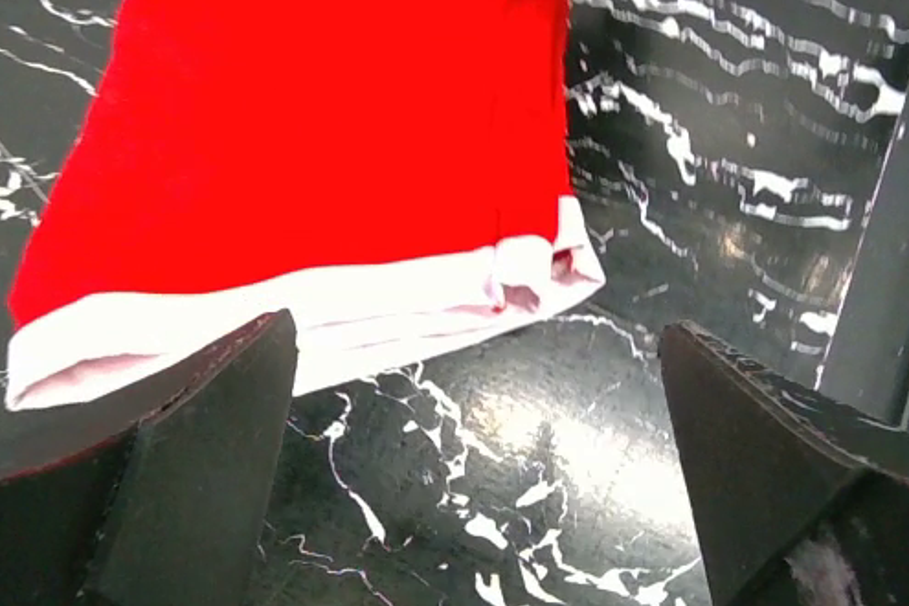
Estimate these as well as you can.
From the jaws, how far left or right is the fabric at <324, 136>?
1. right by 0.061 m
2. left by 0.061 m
2
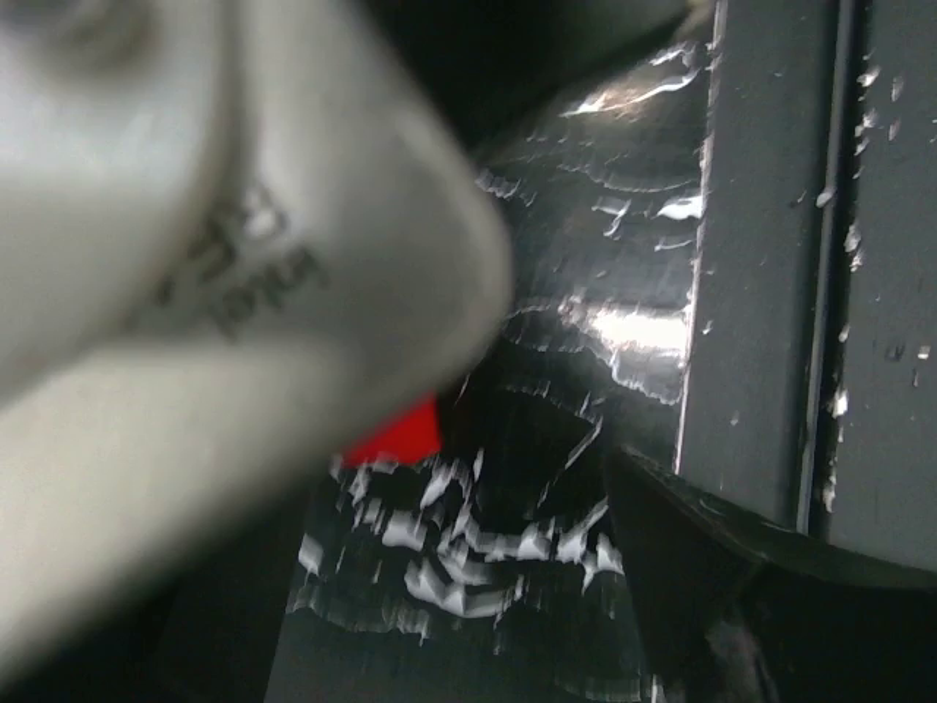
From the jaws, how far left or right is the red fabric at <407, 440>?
left by 0.020 m
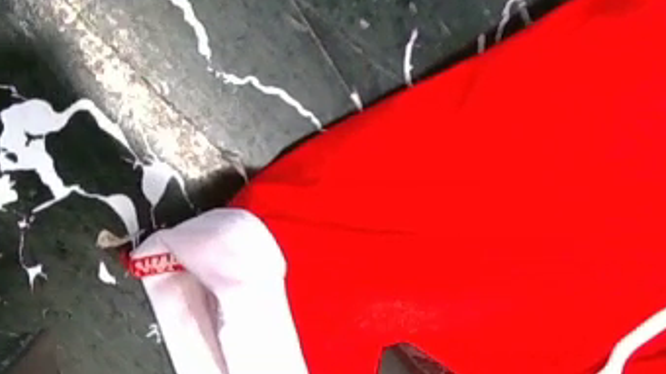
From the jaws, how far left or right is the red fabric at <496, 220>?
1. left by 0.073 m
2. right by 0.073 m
2
